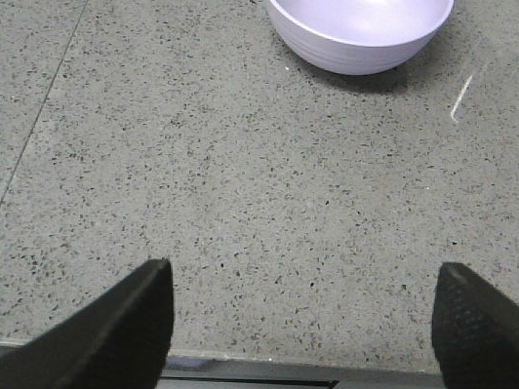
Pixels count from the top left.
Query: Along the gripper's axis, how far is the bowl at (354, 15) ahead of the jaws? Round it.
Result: 30 cm
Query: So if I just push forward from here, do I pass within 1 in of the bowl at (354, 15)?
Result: No
